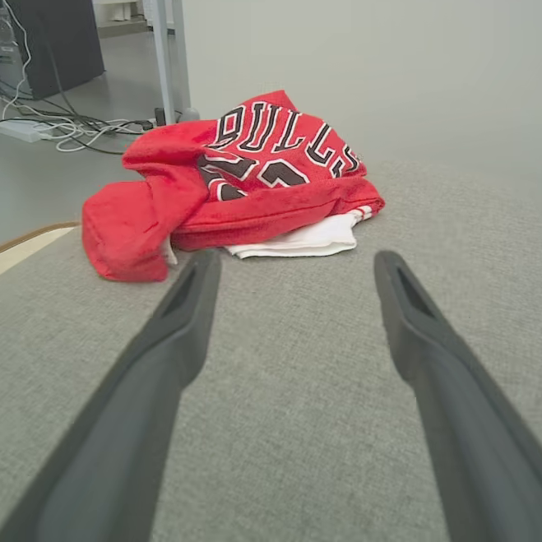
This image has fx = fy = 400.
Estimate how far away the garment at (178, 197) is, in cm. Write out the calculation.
Physical span ~ 21.9 cm
Edges: (82, 227), (347, 146)
Apparent span = sqrt((347 - 82)**2 + (227 - 146)**2) = 277 px
Distance from the camera = focal length * physical span / apparent span = 400 * 21.9 / 277 = 31.6 cm
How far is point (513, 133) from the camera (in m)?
0.676
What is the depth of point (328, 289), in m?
0.259
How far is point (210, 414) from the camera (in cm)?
19.3
